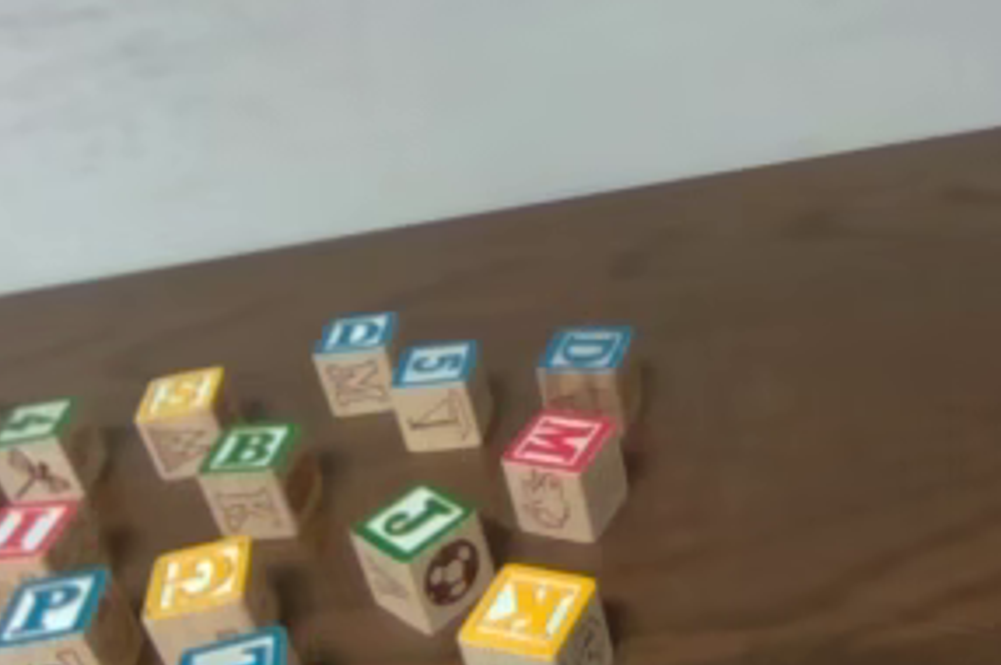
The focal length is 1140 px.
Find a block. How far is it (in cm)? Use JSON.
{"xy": [537, 635], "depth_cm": 30.0}
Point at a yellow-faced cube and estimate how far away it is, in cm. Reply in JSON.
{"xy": [211, 596], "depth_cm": 33.3}
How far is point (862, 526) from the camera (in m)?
0.360
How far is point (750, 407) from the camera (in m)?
0.428
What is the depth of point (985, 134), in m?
0.612
